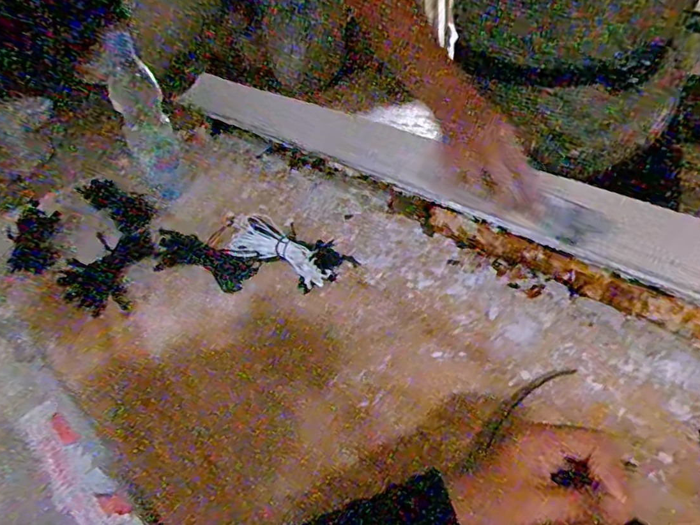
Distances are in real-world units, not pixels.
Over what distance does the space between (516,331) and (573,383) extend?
0.249ft

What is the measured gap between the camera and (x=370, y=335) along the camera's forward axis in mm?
536

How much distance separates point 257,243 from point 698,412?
0.470 metres

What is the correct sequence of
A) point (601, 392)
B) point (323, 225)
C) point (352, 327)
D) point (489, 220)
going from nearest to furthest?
point (601, 392), point (352, 327), point (489, 220), point (323, 225)

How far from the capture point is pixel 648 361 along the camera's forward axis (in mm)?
494

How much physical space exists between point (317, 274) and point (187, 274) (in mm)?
159

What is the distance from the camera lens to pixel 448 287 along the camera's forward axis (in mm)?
589

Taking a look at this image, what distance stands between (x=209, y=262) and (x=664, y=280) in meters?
0.490

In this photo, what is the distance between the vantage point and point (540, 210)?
22.69 inches

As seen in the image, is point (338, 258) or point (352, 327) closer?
point (352, 327)

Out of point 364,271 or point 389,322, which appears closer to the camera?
point 389,322

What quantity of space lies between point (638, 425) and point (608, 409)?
0.025 metres

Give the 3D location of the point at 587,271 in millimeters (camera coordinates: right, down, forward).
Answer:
(255, 10, 556)

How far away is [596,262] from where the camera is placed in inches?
21.65

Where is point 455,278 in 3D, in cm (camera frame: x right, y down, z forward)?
(12.2, 1.8, 59.9)

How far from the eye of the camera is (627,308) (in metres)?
0.530

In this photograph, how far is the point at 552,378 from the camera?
1.583ft

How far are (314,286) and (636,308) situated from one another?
33.7 cm

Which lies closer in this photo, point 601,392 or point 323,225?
point 601,392

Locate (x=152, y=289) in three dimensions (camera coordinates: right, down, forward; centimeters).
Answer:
(-23.5, 3.1, 59.9)

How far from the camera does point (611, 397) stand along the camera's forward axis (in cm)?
46.7

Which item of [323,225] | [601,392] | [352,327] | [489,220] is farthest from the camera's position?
[323,225]

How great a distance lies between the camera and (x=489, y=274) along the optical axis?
23.62 inches
